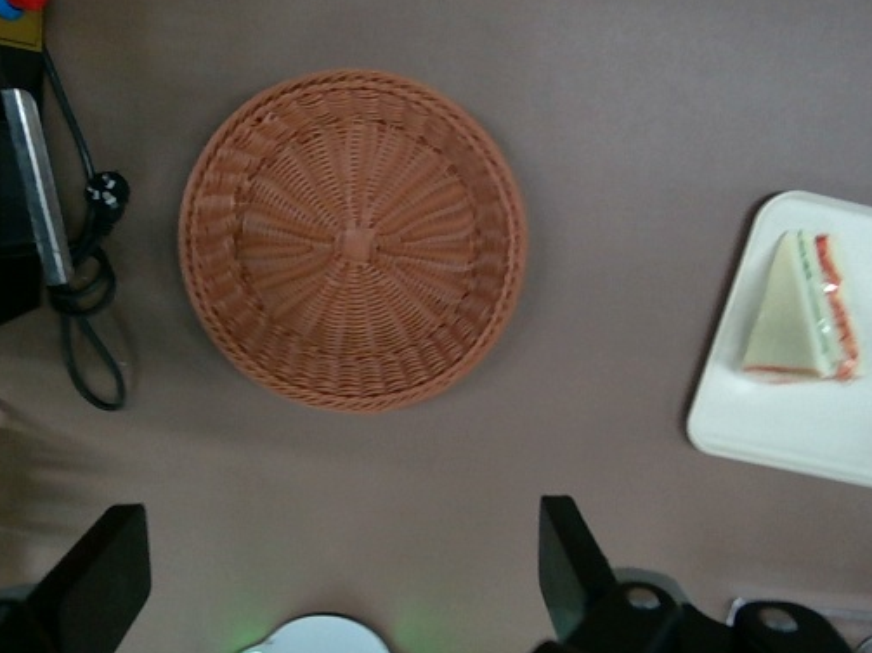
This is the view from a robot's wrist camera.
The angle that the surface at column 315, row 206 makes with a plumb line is 90 deg.
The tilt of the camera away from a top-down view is 17 deg.
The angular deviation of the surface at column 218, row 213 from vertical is 35 deg.
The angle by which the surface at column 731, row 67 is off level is 0 deg.
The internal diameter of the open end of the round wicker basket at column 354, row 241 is 27 cm.
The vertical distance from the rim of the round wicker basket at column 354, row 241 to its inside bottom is 5 cm.
